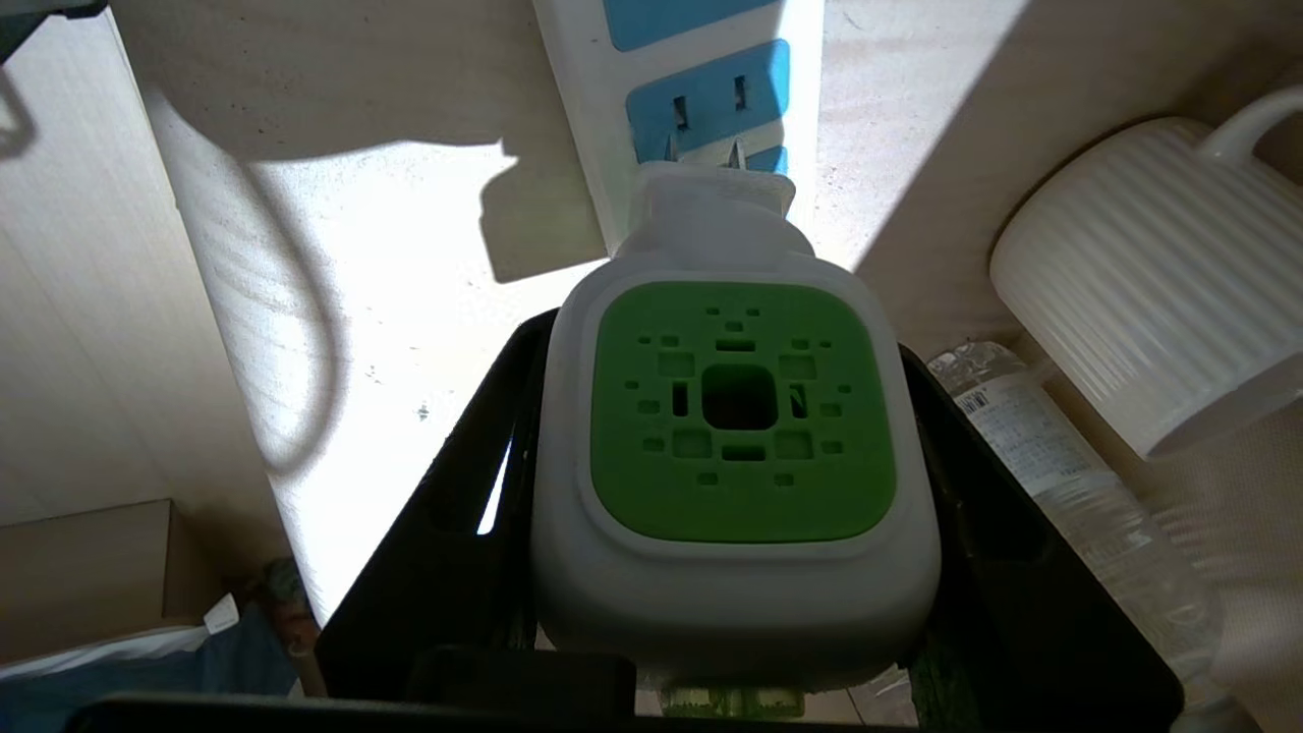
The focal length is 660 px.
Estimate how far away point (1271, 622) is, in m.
0.252
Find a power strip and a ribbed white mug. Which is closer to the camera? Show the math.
Power strip: at (685, 69), depth ~ 14.7 cm
Ribbed white mug: at (1146, 263), depth ~ 21.5 cm
Depths: 14.7 < 21.5
Closer to the camera: power strip
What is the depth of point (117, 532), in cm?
126.5
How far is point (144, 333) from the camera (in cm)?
101.4
